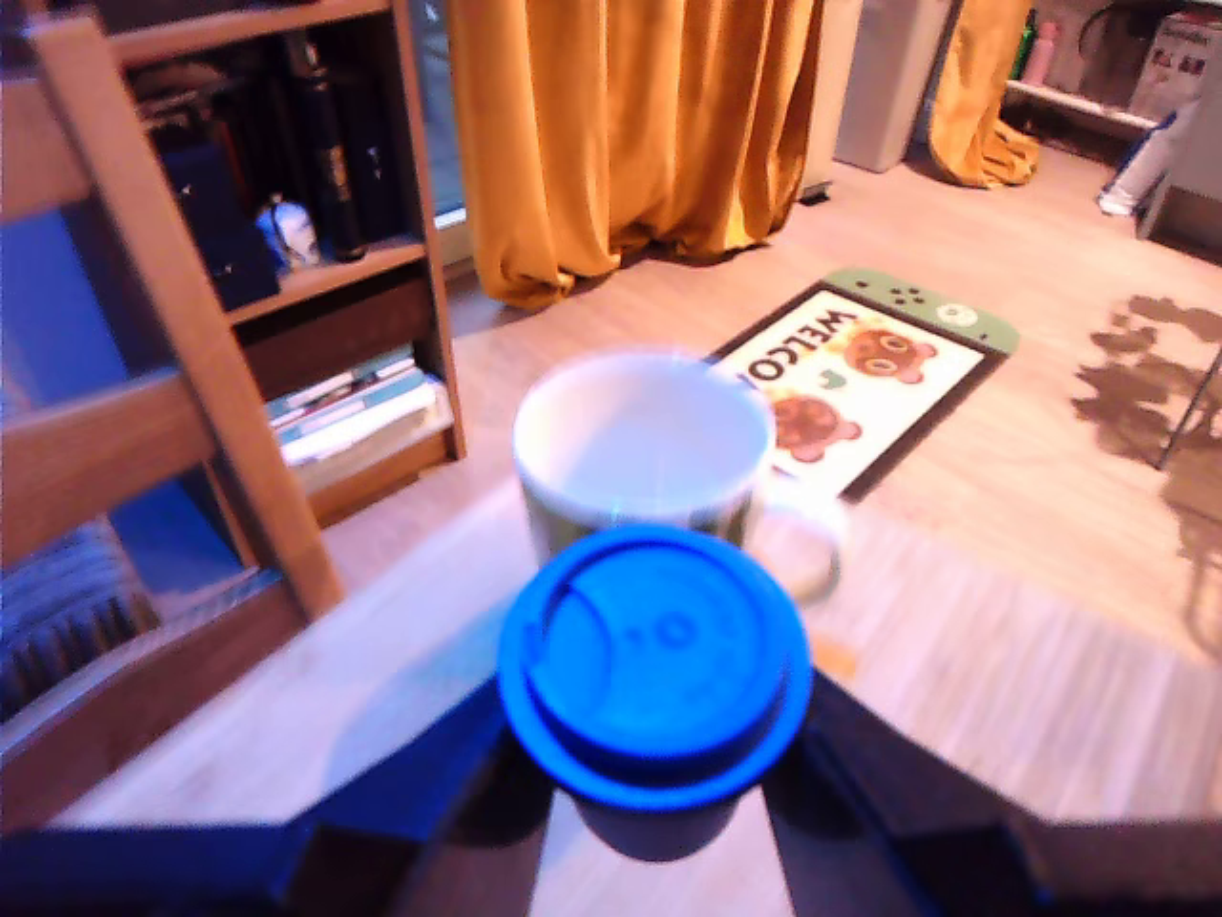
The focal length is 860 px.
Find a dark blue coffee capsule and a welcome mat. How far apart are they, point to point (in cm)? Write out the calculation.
Dark blue coffee capsule: pixel (655, 660), depth ≈ 9.7 cm
Welcome mat: pixel (848, 365), depth ≈ 173.6 cm
Difference in the image plane ≈ 51.3 cm
Depth difference = 173.6 − 9.7 = 163.9 cm
Total distance = √(difference in the image plane² + depth difference²) = √(51.3² + 163.9²) = 171.7 cm
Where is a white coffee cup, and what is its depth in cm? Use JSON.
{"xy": [640, 449], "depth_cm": 31.9}
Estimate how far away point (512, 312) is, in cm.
188.4
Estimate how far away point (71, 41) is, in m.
0.340
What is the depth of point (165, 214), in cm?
38.7
